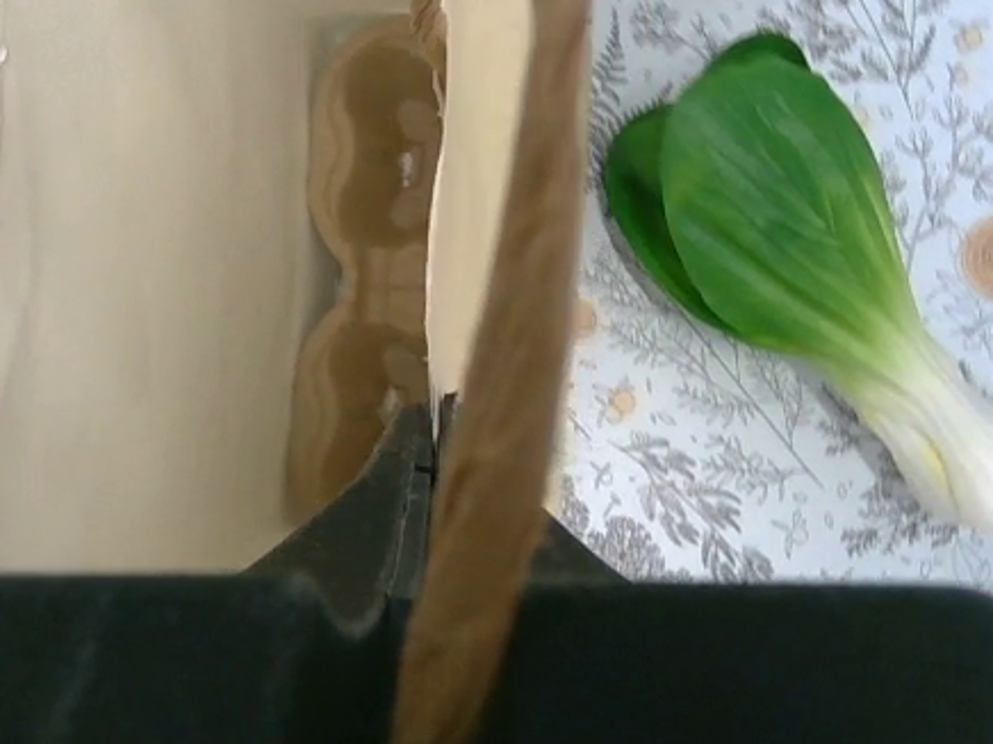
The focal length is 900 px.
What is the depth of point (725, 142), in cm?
35.5
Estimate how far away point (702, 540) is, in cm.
42.1
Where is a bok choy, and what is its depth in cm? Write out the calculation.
Location: (748, 194)
Edge pixels: (682, 95), (981, 527)
Size in the image = sqrt((981 - 682)^2 + (527 - 95)^2) = 525 px
True size ≈ 22.5 cm
Distance from the camera = focal length * true size / size in the image = 900 * 22.5 / 525 = 38.6 cm
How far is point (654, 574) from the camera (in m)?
0.420
